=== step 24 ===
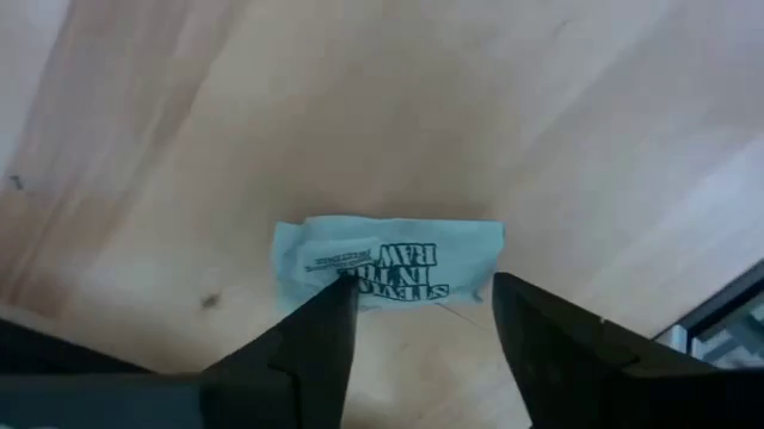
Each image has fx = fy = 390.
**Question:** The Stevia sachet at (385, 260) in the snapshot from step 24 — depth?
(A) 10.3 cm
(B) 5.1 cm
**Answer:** (A)

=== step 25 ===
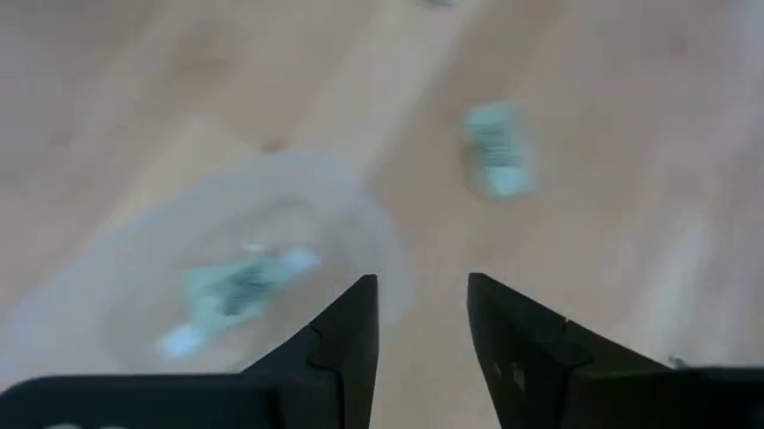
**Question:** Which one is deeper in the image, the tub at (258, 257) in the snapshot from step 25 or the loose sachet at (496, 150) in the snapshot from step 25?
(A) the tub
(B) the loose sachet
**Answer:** (B)

